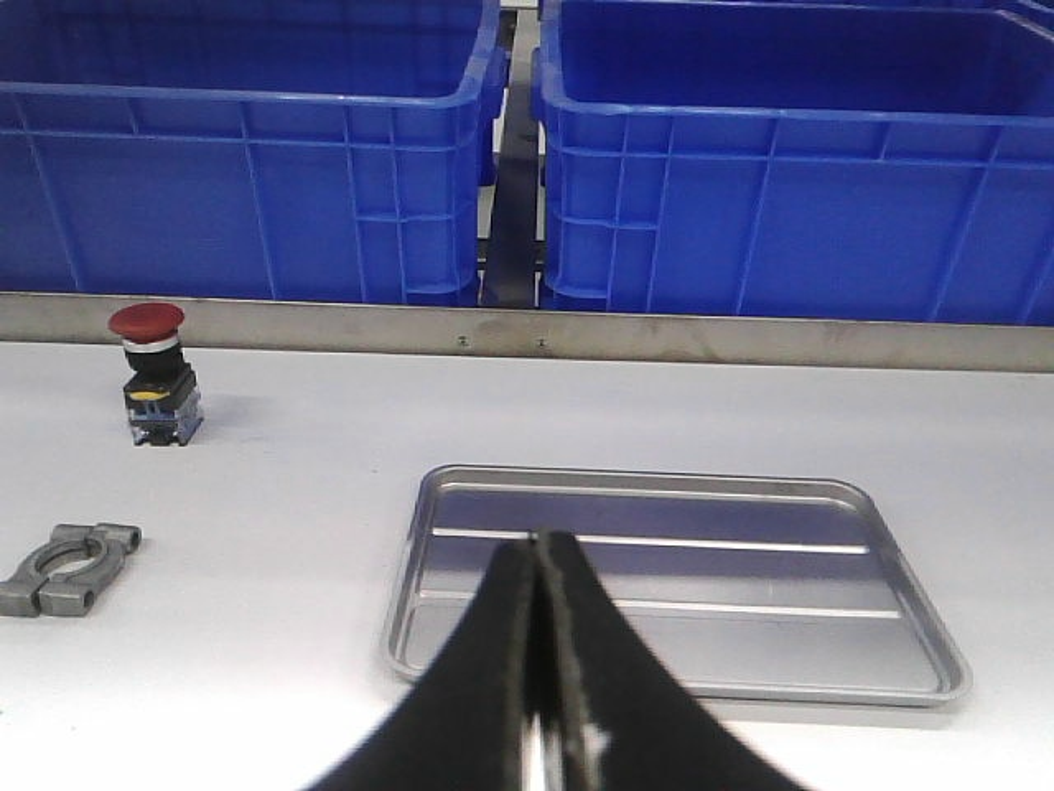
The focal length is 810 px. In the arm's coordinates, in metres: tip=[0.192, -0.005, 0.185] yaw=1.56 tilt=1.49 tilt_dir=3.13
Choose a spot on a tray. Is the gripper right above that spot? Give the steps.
Tray: pixel (676, 577)
Going straight down, the gripper lands: below the image
Error right in the image ≈ 0.066 m
Error up in the image ≈ 0.212 m
Image right, in the arm's axes = (cos(yaw), sin(yaw)) = (cos(1.56), sin(1.56)) = (0.011, 1.000)
Image up, in the arm's axes = (-sin(yaw), cos(yaw)) = (-1.000, 0.011)
Move = error right × image right + error up × image up = 0.066 × (0.011, 1.000) + 0.212 × (-1.000, 0.011) = (-0.211, 0.068) m
Target = tip + move = (0.192, -0.005) + (-0.211, 0.068) = (-0.019, 0.063) m
Length of the move = √((-0.211)² + 0.068²) = 0.222 m
Lined up (within 0.02 m)? 0.222 ≥ 0.02, so no
